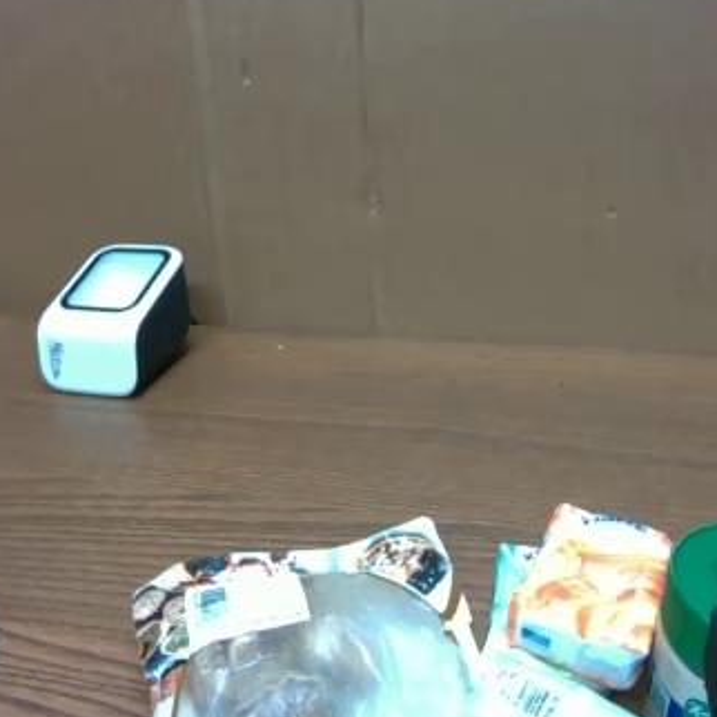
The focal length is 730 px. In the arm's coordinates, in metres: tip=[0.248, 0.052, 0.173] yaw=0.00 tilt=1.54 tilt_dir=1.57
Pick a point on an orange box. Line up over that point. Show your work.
Orange box: pixel (593, 593)
Spot straight below the gripper: below the image
Gap right in the image ≈ 0.085 m
Gap up in the image ≈ 0.147 m
Image right, in the arm's axes = (cos(yaw), sin(yaw)) = (cos(0.00), sin(0.00)) = (1.000, 0.000)
Image up, in the arm's axes = (-sin(yaw), cos(yaw)) = (0.000, 1.000)
Move = gap right × image right + gap up × image up = 0.085 × (1.000, 0.000) + 0.147 × (0.000, 1.000) = (0.085, 0.147) m
New position = tip + move = (0.248, 0.052) + (0.085, 0.147) = (0.333, 0.199) m
Length of the move = √(0.085² + 0.147²) = 0.170 m
Lined up already (within 0.02 m)? 0.170 ≥ 0.02, so no
